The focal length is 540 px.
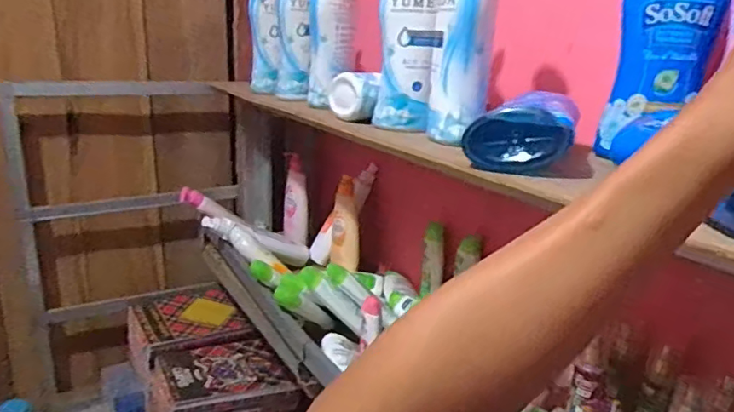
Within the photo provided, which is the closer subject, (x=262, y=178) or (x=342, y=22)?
(x=342, y=22)

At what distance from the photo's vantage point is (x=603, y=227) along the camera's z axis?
0.240 m

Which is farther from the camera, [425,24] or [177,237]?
[177,237]

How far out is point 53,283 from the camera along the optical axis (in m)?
1.288

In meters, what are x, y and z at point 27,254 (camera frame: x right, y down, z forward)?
(-0.778, 0.112, 1.210)

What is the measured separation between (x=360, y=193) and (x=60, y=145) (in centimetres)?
66.4

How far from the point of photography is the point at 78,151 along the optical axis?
3.891ft

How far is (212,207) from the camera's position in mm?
1133

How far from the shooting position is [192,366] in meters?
1.063

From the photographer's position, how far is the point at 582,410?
0.664 metres

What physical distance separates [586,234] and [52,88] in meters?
1.120

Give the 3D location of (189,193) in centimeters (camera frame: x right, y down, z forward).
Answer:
(-35.6, -2.5, 107.5)

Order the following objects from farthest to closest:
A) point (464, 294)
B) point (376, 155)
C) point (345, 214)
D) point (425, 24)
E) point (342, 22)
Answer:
point (376, 155) > point (345, 214) > point (342, 22) > point (425, 24) > point (464, 294)

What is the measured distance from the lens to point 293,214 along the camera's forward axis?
1.244 m

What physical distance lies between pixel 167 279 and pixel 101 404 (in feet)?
1.253

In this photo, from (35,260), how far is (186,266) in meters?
0.353

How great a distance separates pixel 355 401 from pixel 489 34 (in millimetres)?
497

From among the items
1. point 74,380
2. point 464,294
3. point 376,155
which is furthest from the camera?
point 74,380

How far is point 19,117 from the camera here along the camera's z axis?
3.457 ft

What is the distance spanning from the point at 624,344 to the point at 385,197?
57.4cm

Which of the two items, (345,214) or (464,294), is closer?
(464,294)

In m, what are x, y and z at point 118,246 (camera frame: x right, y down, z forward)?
(-0.599, 0.097, 1.279)

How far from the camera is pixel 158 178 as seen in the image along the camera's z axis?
1.339m
